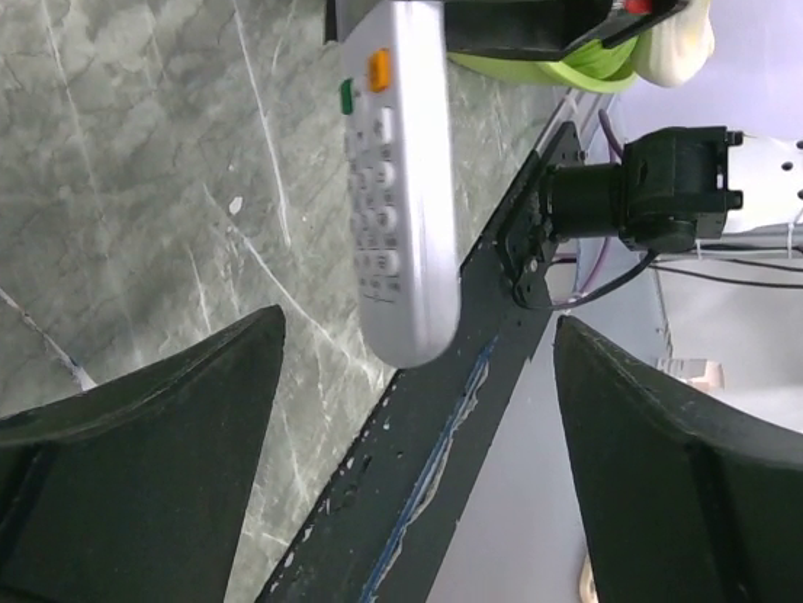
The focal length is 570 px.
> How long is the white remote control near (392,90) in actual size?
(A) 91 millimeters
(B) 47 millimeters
(A) 91 millimeters
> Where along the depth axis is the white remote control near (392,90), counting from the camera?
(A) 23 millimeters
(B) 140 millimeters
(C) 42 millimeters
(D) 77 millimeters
(B) 140 millimeters
